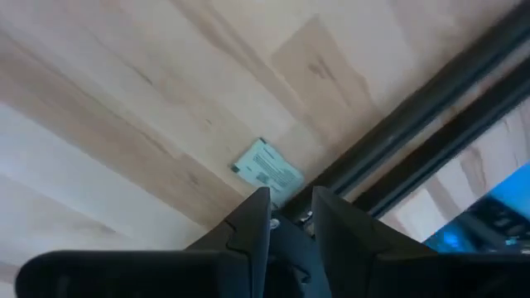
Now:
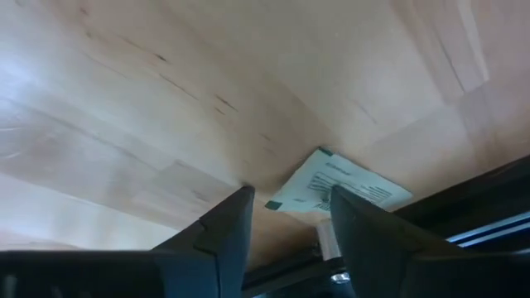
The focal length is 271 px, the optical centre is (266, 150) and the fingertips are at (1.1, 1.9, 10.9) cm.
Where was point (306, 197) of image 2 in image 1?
[253, 167]
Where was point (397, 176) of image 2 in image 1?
[294, 162]
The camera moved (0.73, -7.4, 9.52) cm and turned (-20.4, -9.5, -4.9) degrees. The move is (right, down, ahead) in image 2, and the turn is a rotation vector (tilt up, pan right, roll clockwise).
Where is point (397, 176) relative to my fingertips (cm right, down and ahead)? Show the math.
In image 1: (294, 162)
Lens distortion: small
With the camera's turn undone = (294, 162) rotated by (20.4, 9.5, 4.9) degrees = (347, 66)
Disparity in y = 66 - 176 = -110 px
Pixels from centre = 66 - 150 = -84 px
Depth = (focal length × move down - pixels from centre × move ahead) / disparity = (271 × (-7.4) - (-84) × 9.52) / (-110) = (-2005.4 - (-799.68)) / (-110) = -1205.72 / (-110) = 11.0 cm
Right of the camera = (x - centre x) × depth / focal length = (397 - 266) × 11.0 / 271 = 5.3 cm
Down from the camera = (y - centre y) × depth / focal length = (176 - 150) × 11.0 / 271 = 1.1 cm
Offset = (right, down, depth) - fingertips = (5.3, 1.1, 11.0) - (1.1, 1.9, 10.9) = (4.2, -0.8, 0.1) cm
Is that point where the fingertips would close? maybe
